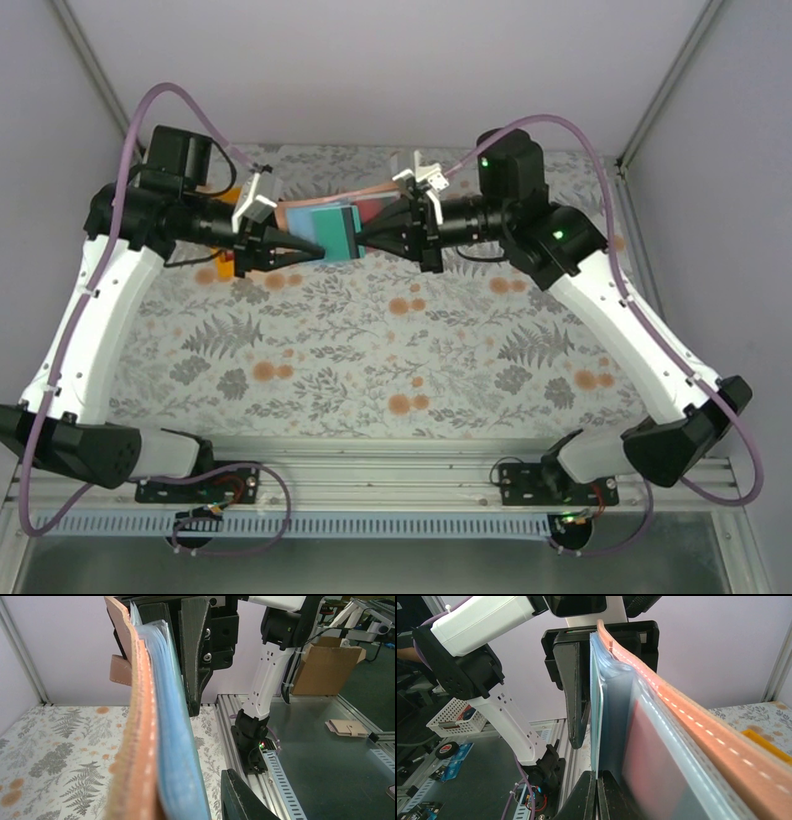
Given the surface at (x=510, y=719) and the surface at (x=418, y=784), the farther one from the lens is the surface at (x=418, y=784).
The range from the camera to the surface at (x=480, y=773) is sixty-six centimetres.
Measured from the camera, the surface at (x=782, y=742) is fifty-six centimetres away.
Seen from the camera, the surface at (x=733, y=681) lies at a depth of seventy centimetres.
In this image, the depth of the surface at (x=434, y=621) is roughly twenty-nine centimetres.
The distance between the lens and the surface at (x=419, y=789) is sixty-six centimetres.
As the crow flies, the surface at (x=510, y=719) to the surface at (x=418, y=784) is fifty-six centimetres.
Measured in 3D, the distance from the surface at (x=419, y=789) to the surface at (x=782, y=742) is one hundred thirteen centimetres.
